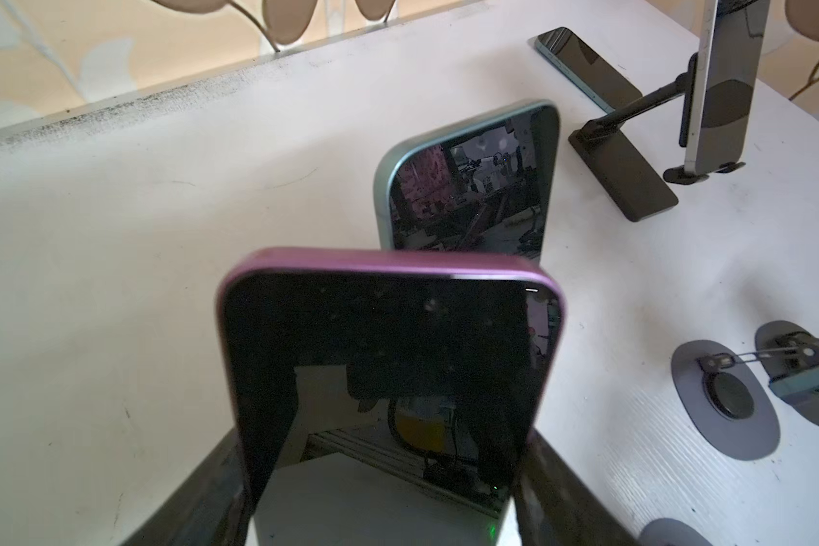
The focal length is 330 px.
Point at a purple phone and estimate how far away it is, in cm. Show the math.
Position in the image: (390, 354)
Opposite edges: (231, 396), (540, 396)
Apparent size = 540 - 231 = 309 px
Actual size ≈ 7.2 cm
Depth = focal length · actual size / apparent size = 330 · 7.2 / 309 = 7.7 cm
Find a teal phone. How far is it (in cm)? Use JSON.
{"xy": [461, 186], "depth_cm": 9.6}
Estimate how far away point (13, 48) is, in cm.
25.2
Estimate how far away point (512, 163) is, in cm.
10.3
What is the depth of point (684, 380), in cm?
25.8
